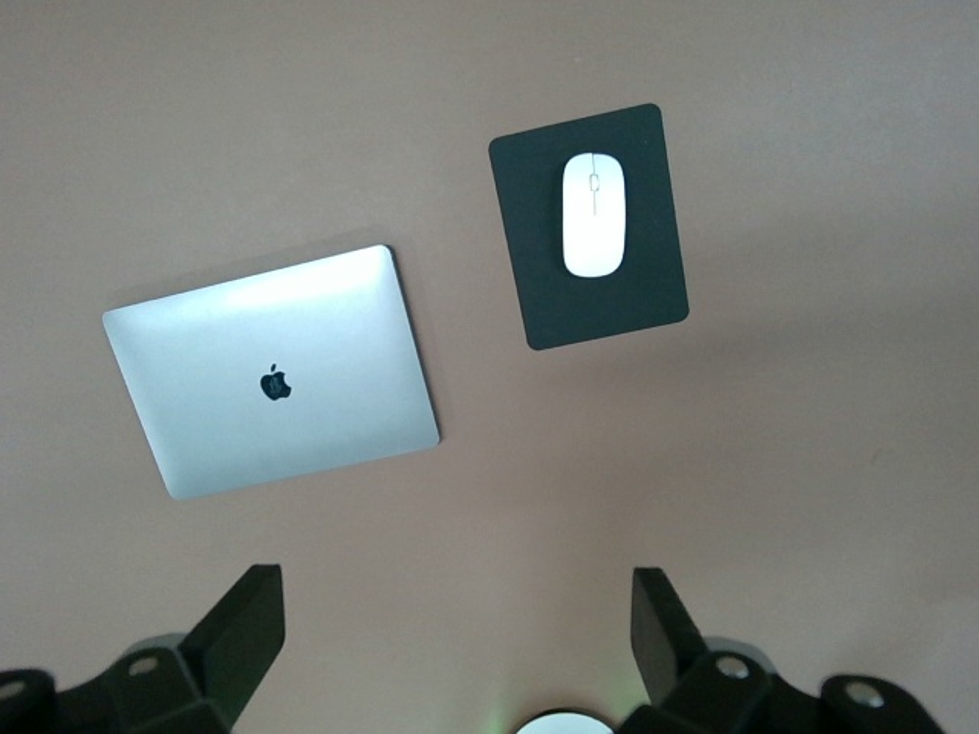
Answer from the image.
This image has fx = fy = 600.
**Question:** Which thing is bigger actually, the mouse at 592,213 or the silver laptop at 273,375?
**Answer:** silver laptop

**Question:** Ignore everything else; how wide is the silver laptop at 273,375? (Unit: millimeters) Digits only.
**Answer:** 211

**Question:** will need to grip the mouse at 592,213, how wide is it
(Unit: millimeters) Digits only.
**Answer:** 57

